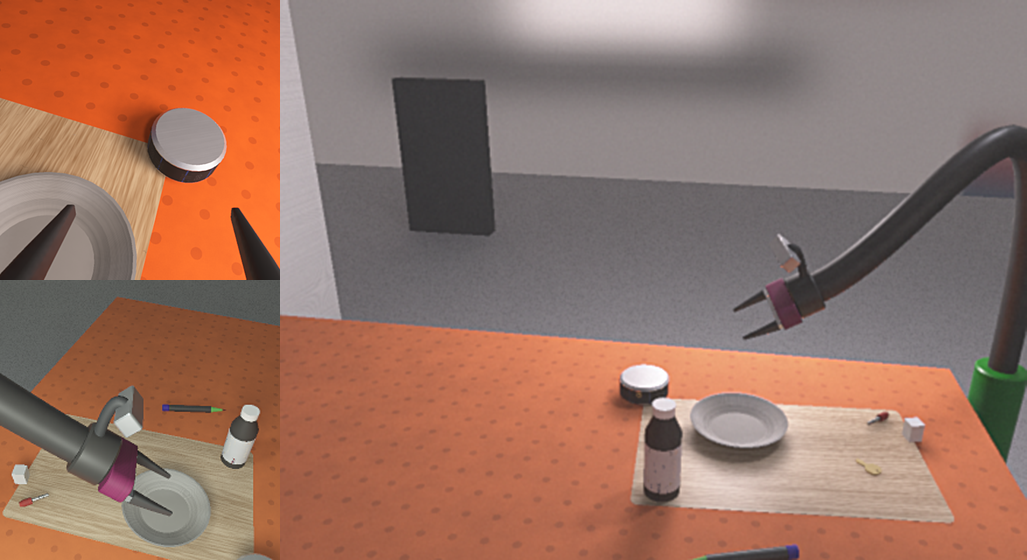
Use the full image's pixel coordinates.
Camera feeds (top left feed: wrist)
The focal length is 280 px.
**Estimate the sideways and vertical offset of the plate from the gripper's line of sight. I need it in cm. Use signs: + is right and down.**
(-12, 8)

**The can, relative to the gripper: left side or right side?**
right

**Tool tip moves 20 cm along its heading. Still short of the plate afterwards? (yes/no)**
no

**How far does the hand need to go straight ahead to be even with the can, in cm?**
17

